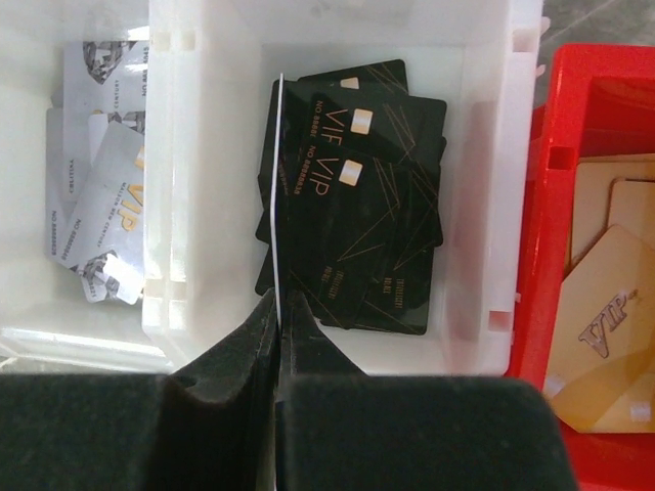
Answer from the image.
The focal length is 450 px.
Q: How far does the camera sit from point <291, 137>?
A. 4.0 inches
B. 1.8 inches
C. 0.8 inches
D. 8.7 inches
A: D.
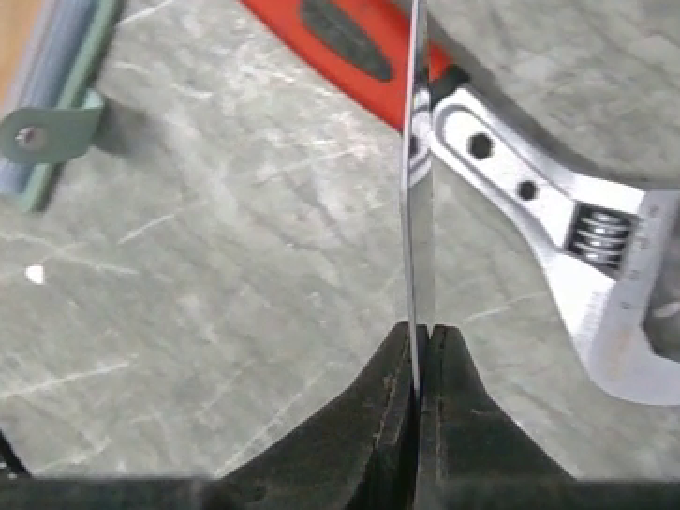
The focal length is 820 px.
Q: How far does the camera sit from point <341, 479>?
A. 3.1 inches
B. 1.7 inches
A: A.
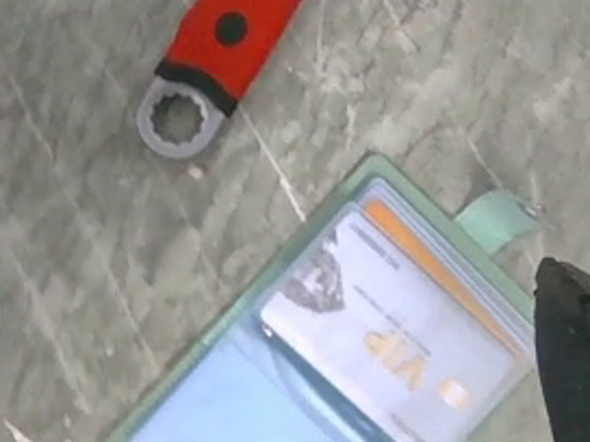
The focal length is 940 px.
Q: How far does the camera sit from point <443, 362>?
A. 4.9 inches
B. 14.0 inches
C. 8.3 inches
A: B.
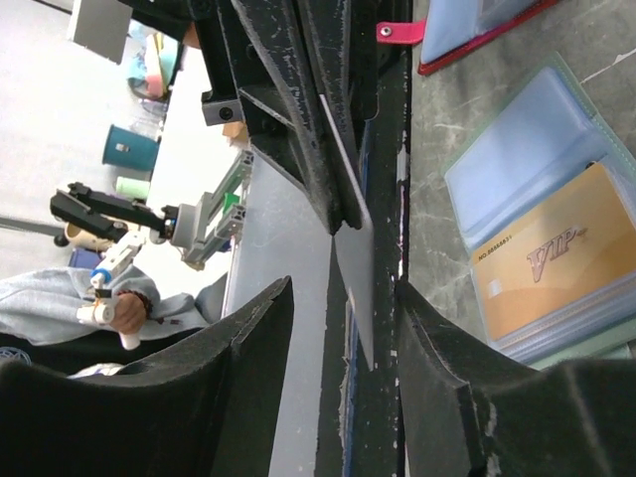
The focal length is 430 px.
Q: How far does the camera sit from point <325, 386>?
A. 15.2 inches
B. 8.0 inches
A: A.
